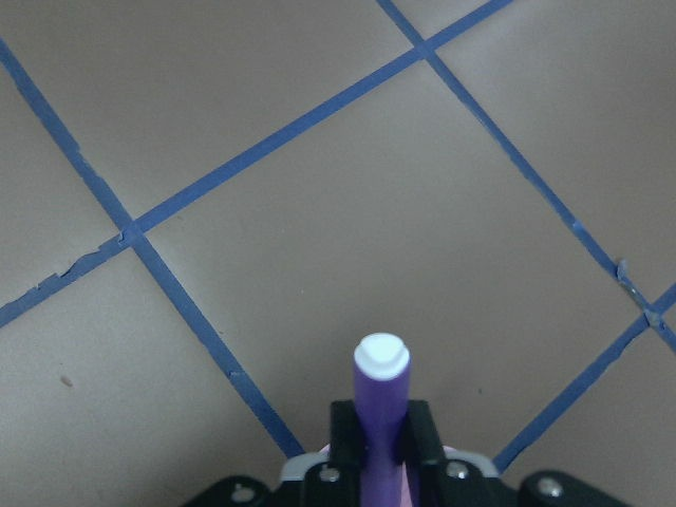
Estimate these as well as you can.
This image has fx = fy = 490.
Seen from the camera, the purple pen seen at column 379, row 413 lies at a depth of 139 millimeters.
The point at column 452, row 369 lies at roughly 302 millimeters from the camera.
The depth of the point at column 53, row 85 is 307 millimeters.
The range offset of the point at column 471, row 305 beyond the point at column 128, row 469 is 53 millimeters.
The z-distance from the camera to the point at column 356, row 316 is 301 millimeters.
